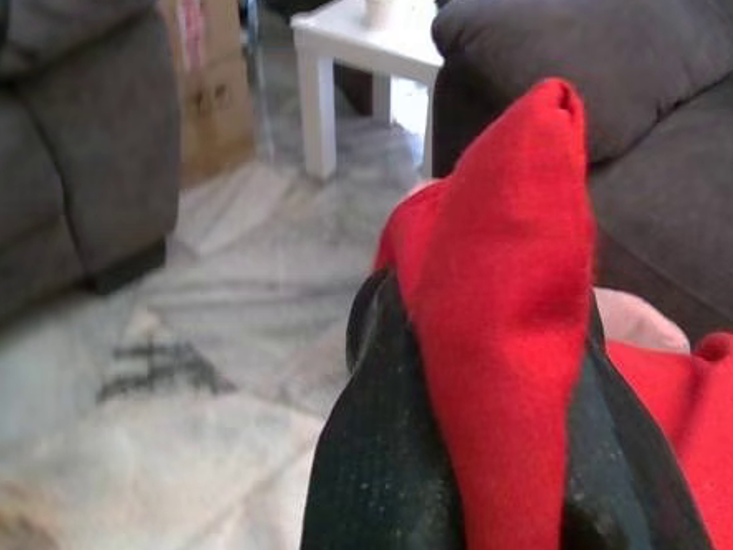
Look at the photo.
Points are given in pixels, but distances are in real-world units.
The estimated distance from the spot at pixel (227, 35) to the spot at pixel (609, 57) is 758 millimetres.
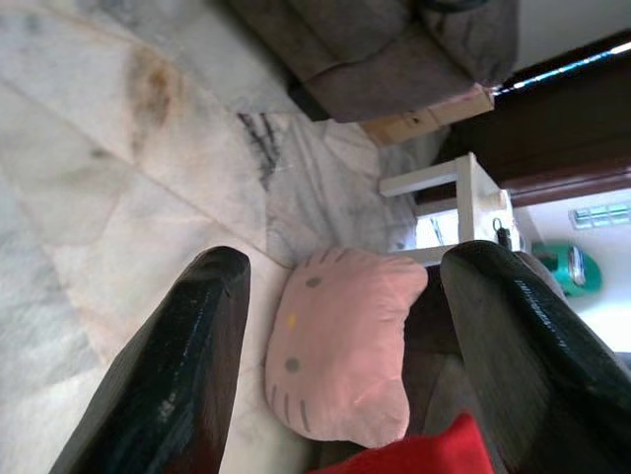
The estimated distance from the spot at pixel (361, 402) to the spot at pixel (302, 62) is 746 millimetres.
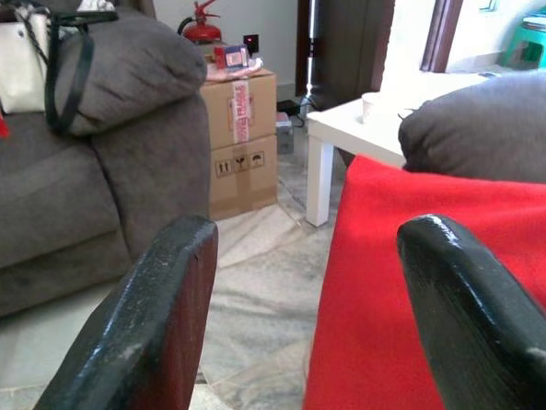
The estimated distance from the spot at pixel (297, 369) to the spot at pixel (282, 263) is 285 millimetres.
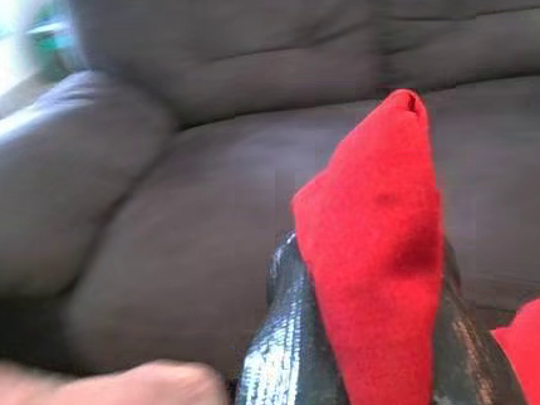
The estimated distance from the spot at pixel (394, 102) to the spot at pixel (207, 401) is 701 millimetres.
